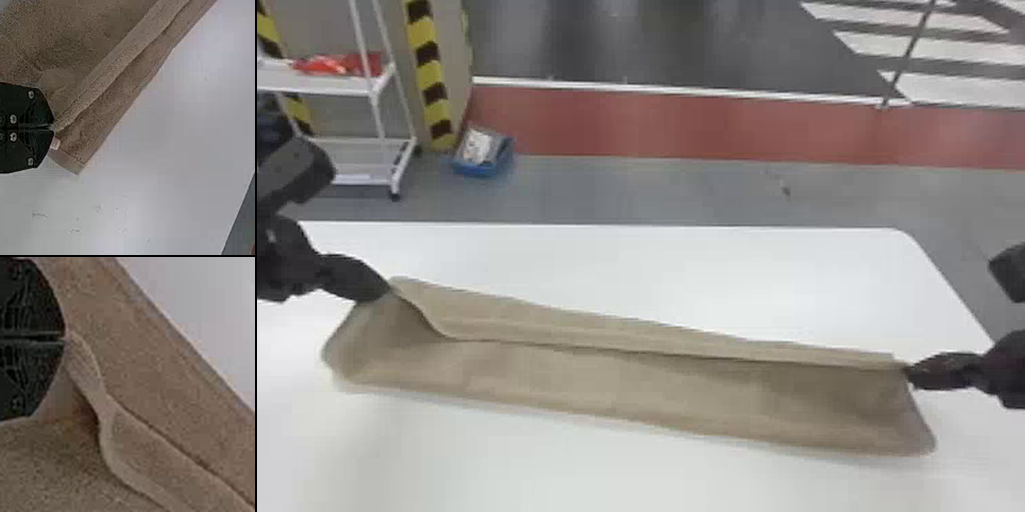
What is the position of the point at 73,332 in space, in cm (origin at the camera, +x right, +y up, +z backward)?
(-3.2, 3.2, -29.1)

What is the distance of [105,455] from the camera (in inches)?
11.53

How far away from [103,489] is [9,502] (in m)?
0.052

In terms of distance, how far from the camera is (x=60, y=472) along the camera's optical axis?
28.6cm

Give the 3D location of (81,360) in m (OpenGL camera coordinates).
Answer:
(-0.026, 0.015, -0.288)

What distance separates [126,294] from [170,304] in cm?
3.2

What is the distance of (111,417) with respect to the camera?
0.294m

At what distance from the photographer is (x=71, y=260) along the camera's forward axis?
0.960 ft

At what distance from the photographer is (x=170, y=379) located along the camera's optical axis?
31.0cm

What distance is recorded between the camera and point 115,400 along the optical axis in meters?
0.297

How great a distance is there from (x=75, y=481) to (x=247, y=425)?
0.125 metres

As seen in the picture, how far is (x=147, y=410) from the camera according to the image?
303 millimetres

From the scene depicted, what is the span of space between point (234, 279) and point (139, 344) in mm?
94

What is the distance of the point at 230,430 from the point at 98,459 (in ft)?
0.310

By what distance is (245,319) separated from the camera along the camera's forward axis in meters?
0.334

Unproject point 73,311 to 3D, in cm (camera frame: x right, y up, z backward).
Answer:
(-3.2, 4.6, -29.2)

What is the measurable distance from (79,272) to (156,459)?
5.03 inches

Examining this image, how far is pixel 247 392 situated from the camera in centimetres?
33.1
